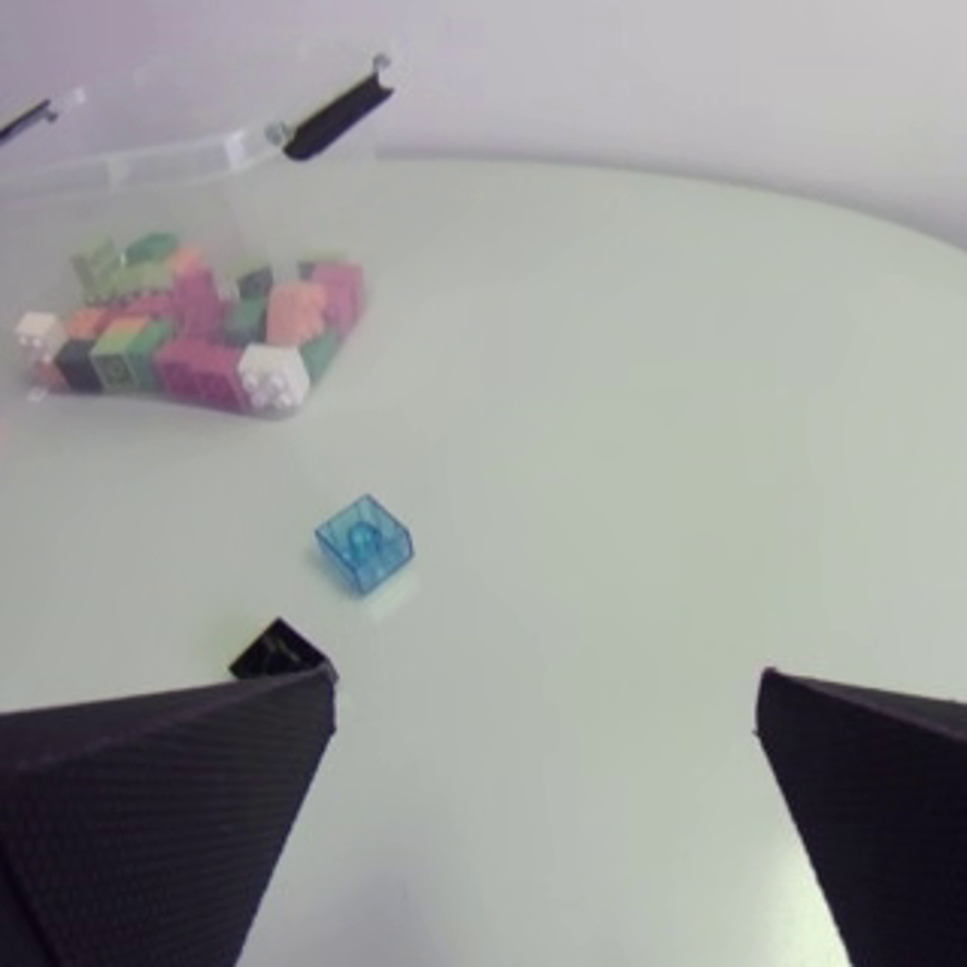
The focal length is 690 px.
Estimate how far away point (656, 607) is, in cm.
30.4
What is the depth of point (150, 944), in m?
0.051
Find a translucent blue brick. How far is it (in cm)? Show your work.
Position in the image: (362, 535)
Edges: (338, 564), (395, 519)
Apparent span = √((395 - 338)² + (564 - 519)²) = 73 px
Physical span ≈ 3.3 cm
Depth = focal length × physical span / apparent span = 690 × 3.3 / 73 = 31.2 cm
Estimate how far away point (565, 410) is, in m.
0.382
